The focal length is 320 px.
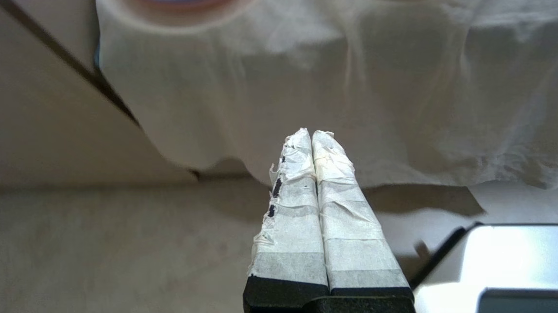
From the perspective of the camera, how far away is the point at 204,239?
0.74 metres

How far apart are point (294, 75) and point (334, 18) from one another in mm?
82

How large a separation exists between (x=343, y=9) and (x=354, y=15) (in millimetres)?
15

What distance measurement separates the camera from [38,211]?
2.671 ft

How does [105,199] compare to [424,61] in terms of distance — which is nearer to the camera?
[424,61]

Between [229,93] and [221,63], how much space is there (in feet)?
0.14

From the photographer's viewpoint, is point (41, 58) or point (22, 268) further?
point (22, 268)

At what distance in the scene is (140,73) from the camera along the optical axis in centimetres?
40.6

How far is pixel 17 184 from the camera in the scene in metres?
0.78

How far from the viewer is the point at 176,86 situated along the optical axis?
41.6 centimetres

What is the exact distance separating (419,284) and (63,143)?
641mm

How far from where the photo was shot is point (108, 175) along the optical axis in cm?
72.7

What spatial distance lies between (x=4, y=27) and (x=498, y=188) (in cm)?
89.0

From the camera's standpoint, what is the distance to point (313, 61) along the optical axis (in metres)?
0.39

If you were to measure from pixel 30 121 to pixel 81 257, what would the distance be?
413 millimetres

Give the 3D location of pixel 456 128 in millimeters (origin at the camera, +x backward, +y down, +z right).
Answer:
(-442, -40, 252)

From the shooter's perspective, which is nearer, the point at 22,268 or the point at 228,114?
the point at 228,114

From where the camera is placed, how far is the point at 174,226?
75.0 cm

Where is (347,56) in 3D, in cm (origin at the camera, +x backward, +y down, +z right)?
(-38.6, -12.2, 8.4)

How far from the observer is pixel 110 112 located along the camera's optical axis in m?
0.47

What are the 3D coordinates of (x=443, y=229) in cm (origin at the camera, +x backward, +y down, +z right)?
(-69.1, 16.3, 36.7)
